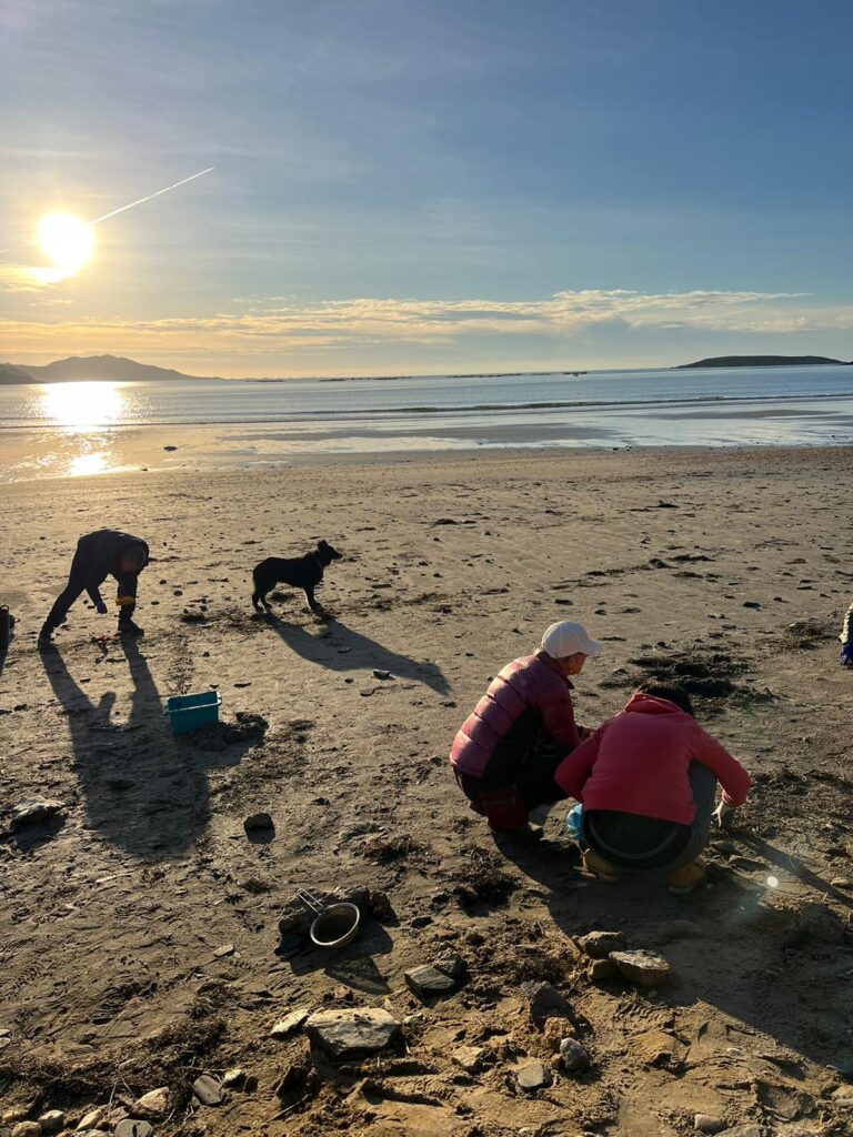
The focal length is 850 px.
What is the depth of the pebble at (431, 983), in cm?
388.5
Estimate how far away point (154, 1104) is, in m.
3.307
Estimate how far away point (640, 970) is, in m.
3.783
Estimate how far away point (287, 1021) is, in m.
3.652
